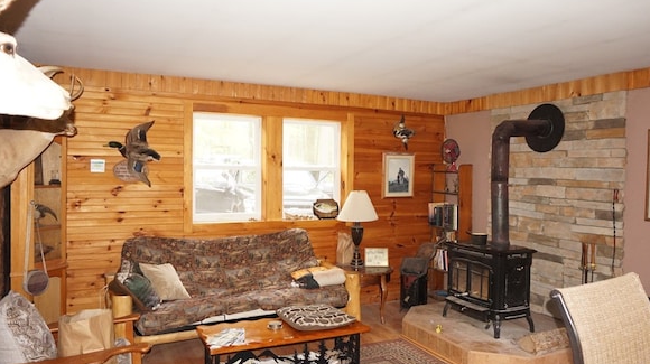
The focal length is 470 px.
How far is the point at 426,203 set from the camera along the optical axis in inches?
233

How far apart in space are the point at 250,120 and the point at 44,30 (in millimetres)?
2288

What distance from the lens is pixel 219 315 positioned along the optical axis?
3732 mm

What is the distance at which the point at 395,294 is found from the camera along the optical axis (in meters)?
5.61

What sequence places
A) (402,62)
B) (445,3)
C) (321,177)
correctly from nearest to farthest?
(445,3), (402,62), (321,177)

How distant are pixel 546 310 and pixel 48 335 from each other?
13.9ft

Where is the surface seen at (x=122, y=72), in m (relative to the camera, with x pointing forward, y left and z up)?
(4.18, 1.83, 0.99)

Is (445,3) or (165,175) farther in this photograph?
(165,175)

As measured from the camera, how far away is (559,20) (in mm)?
2675

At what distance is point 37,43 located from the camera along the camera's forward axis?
128 inches

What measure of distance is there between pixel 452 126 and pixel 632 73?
218 cm

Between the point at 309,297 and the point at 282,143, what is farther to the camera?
the point at 282,143

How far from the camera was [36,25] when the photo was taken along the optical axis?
2853 millimetres

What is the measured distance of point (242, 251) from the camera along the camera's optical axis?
4480 mm

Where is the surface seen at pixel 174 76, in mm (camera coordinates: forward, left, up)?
(4374, 1420, 992)

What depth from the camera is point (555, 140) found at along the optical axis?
4548mm

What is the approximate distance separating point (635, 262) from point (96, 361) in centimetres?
405

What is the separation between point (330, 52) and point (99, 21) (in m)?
1.54

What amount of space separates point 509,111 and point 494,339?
2484mm

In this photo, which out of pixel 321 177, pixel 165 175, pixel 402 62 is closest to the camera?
pixel 402 62

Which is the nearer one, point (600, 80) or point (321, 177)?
point (600, 80)

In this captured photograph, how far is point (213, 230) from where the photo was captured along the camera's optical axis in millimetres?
4637

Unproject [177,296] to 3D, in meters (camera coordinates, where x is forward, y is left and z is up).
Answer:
(3.80, 1.21, -0.94)
